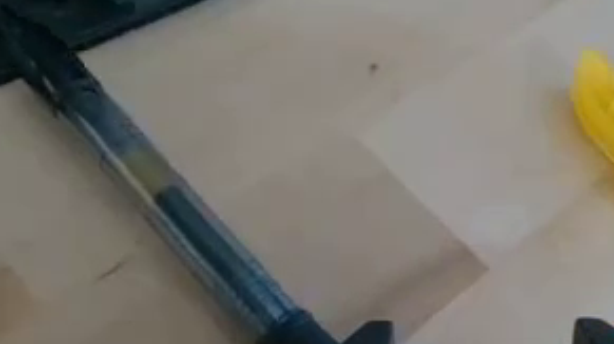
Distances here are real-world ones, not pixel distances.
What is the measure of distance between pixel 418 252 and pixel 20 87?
8.8cm

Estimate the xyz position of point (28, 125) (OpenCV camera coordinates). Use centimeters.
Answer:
(-5.4, -0.9, 14.7)

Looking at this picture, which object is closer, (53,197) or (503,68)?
(53,197)

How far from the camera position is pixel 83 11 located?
161mm

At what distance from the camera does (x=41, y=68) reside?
0.494 ft

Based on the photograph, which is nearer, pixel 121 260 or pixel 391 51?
pixel 121 260

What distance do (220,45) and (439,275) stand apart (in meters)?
0.07

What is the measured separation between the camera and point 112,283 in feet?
0.41

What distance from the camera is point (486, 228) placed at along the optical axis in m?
0.14

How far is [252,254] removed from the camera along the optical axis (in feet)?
0.43

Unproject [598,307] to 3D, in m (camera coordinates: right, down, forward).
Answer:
(0.057, 0.026, 0.126)

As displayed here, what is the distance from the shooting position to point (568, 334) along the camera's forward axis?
0.401 ft

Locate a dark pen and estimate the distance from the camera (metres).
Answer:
(171, 228), 0.131 metres

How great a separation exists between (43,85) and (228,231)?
0.166 feet

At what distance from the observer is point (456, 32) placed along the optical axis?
0.17m

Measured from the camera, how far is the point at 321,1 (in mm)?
175

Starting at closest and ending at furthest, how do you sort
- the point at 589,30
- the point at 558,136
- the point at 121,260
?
the point at 121,260
the point at 558,136
the point at 589,30

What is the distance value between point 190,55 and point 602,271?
10.0cm
